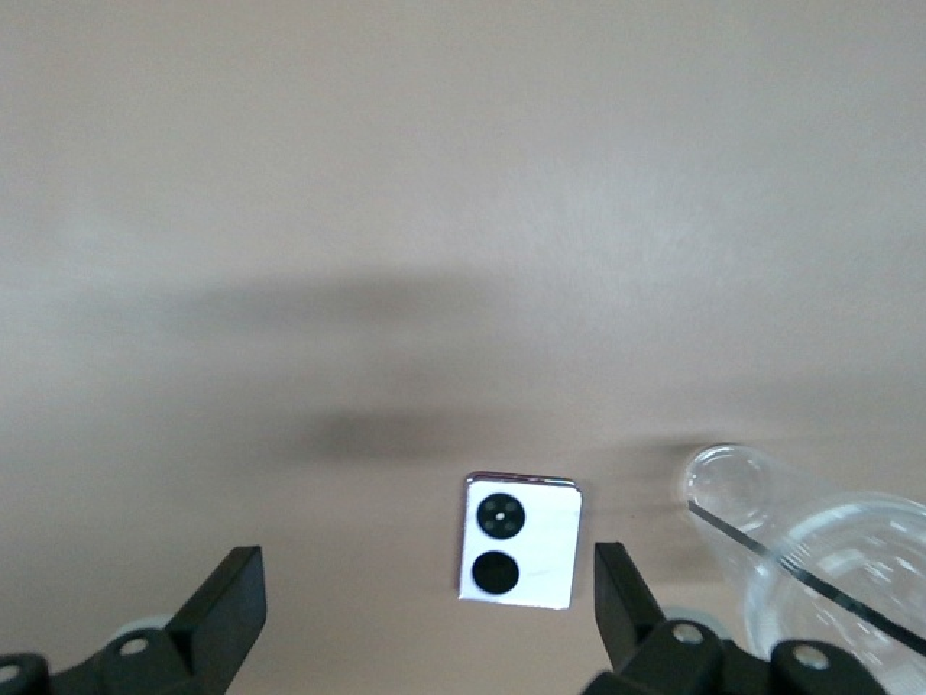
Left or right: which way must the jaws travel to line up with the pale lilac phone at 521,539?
Right.
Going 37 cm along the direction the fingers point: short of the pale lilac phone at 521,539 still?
No.
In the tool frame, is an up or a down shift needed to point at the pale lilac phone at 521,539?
Down.
